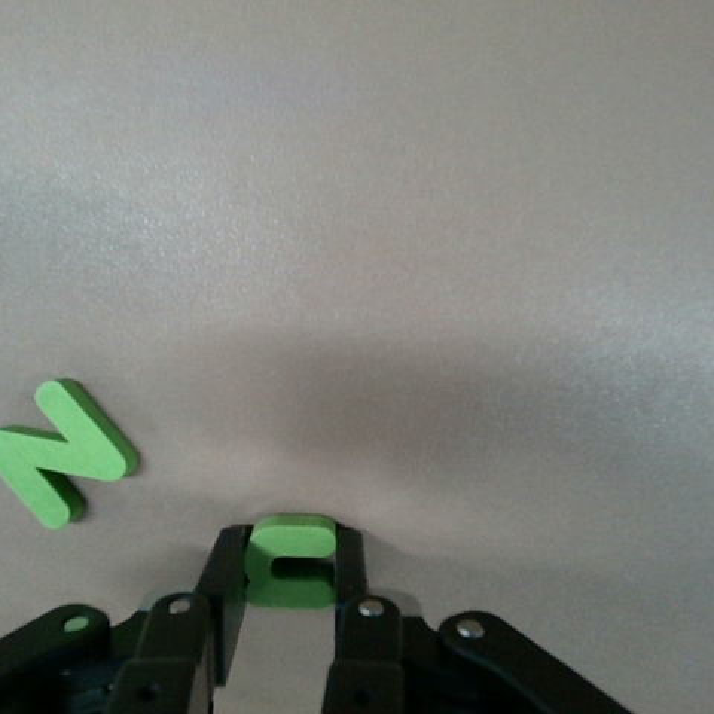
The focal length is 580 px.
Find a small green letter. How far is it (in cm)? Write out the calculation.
Position in the image: (289, 543)
Edge pixels: (290, 515), (290, 607)
Apparent size = 607 - 515 = 92 px
True size ~ 2.4 cm
Distance from the camera = focal length * true size / apparent size = 580 * 2.4 / 92 = 15.1 cm
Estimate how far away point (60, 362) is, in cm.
15.5
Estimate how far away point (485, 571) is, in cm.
15.9
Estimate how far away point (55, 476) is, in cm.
15.6
